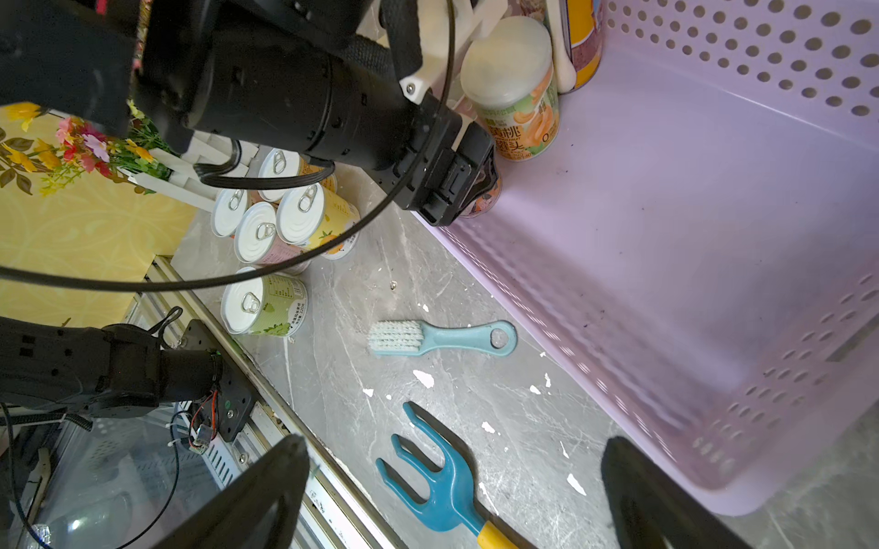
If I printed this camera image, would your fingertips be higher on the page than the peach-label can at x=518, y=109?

No.

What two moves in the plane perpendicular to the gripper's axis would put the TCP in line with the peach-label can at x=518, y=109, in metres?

Move 0.056m right and 0.089m up.

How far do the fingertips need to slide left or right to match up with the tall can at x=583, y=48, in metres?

About 0.117m right.

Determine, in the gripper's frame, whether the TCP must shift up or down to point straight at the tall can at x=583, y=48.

Go up.

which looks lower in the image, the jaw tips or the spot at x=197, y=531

In the image, the spot at x=197, y=531 appears lower than the jaw tips.

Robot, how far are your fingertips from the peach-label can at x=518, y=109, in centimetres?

24.7cm from the fingertips.

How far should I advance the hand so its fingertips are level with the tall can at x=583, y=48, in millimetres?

The tall can at x=583, y=48: 265mm.

